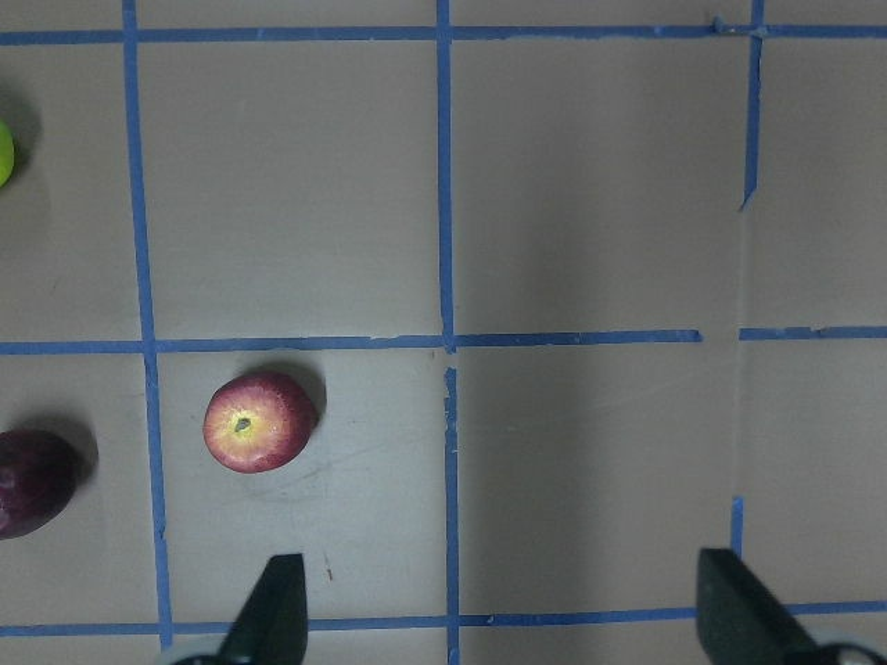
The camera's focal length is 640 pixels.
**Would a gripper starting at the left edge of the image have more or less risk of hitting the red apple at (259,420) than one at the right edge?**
more

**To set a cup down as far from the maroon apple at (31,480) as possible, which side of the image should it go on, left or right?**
right

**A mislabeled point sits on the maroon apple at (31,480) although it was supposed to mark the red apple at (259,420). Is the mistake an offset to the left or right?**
left

